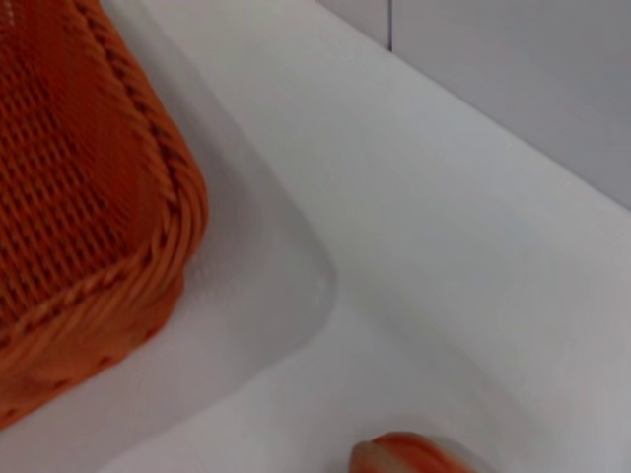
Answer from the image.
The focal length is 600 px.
**Question:** How much distance separates the camera from the surface at 403,222?
**Answer:** 287 millimetres

**Question:** How far off is the surface at 359,115 from whoever took this picture?
**Answer:** 327 millimetres

**Question:** Compute the depth of the surface at 102,363 in camera coordinates.
**Answer:** 245 millimetres

**Question:** How far does the surface at 596,68 lie from the point of view of this shot?
**Answer:** 251 millimetres

**Question:** Can you tell how far the surface at 427,102 is from the camera?
**Answer:** 328 millimetres

